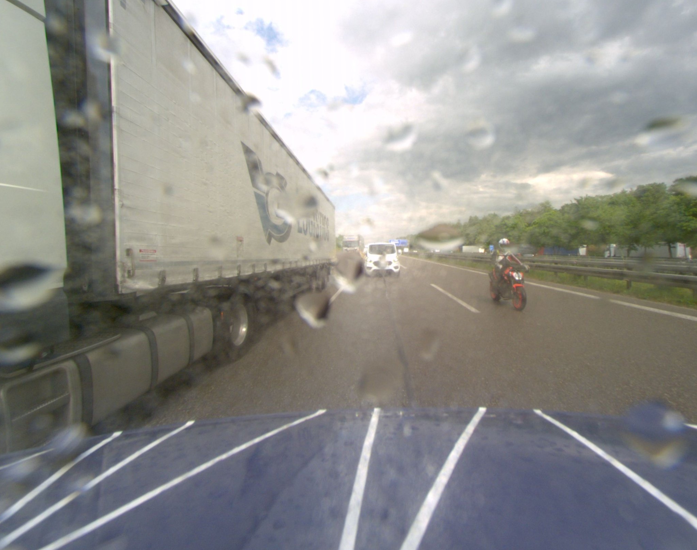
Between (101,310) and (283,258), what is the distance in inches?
175

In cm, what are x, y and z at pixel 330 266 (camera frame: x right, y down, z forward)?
(-80, -44, 1533)

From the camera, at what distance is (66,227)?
230 cm

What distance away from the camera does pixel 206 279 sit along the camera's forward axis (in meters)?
3.90

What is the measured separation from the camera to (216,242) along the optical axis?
4043mm

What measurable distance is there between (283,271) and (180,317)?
2.81 metres

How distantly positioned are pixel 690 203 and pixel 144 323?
52.4 metres

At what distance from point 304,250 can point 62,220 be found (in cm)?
663

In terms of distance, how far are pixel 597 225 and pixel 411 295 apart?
51478mm

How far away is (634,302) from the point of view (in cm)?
776

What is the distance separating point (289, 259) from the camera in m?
7.29

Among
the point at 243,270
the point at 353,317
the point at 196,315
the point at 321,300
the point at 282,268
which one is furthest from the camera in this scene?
the point at 321,300

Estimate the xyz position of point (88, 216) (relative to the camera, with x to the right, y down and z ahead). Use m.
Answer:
(-1.84, -0.43, 2.39)

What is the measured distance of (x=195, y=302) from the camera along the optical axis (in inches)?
173

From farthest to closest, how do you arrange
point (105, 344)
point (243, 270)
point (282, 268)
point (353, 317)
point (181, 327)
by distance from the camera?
1. point (353, 317)
2. point (282, 268)
3. point (243, 270)
4. point (181, 327)
5. point (105, 344)

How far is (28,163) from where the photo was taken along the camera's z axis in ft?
6.37

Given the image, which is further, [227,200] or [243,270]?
[243,270]

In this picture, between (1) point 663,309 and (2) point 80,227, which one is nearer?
(2) point 80,227

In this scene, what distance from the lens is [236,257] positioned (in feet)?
15.2

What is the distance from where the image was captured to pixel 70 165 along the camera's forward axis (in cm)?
233

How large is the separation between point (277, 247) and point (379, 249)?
620 inches

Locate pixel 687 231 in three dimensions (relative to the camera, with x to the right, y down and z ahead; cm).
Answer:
(3808, -483, 3113)

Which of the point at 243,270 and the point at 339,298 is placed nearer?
the point at 243,270
